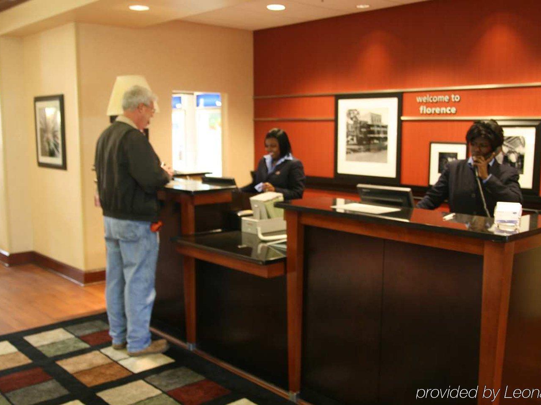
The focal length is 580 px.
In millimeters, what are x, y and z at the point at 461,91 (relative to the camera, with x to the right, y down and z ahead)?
(1753, -1022, 5310)

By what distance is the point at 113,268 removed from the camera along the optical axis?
4025mm

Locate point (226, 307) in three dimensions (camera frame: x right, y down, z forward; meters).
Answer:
(-0.29, 0.70, 3.85)

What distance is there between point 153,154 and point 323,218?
1306mm

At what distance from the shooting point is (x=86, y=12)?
202 inches

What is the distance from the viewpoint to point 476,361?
2518 millimetres

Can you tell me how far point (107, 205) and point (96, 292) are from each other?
210cm

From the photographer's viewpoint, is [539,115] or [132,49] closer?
[539,115]

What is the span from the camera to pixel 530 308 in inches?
104

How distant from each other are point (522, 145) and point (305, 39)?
110 inches

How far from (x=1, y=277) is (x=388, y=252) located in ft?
16.1

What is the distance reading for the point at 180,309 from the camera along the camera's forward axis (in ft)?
14.1

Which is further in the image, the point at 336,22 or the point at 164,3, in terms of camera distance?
the point at 336,22

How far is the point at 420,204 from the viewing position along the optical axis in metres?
3.98

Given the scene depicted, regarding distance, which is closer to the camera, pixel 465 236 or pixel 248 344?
pixel 465 236

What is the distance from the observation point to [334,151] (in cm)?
642

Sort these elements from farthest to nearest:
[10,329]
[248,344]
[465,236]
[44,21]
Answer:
[44,21] → [10,329] → [248,344] → [465,236]

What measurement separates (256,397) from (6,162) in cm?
459

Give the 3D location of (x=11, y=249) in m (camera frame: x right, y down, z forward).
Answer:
(-2.98, 0.54, 6.69)

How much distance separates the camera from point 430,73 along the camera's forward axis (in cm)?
552

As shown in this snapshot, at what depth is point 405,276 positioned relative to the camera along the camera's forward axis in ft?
9.04

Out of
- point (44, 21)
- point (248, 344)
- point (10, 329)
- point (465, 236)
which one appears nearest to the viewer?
point (465, 236)

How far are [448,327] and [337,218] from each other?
30.4 inches
